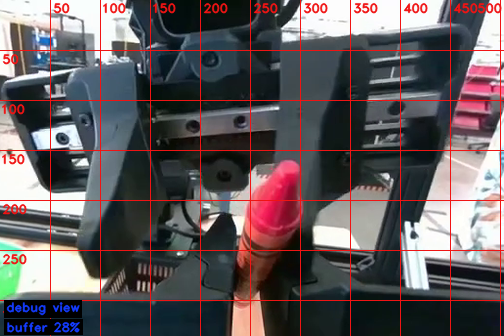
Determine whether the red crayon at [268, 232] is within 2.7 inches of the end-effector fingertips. Yes
